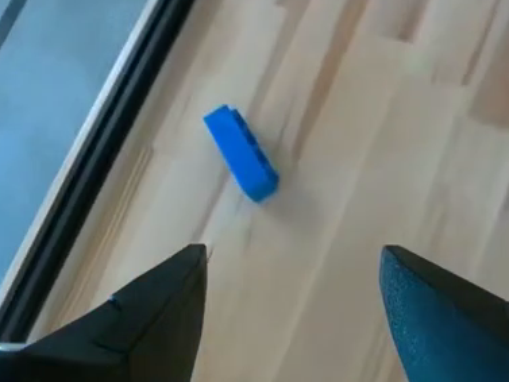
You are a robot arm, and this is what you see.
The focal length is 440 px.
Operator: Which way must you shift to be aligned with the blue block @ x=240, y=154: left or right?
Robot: left
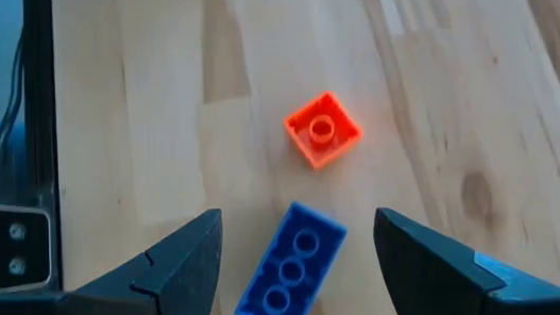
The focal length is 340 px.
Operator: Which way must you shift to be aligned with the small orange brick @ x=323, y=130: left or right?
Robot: right
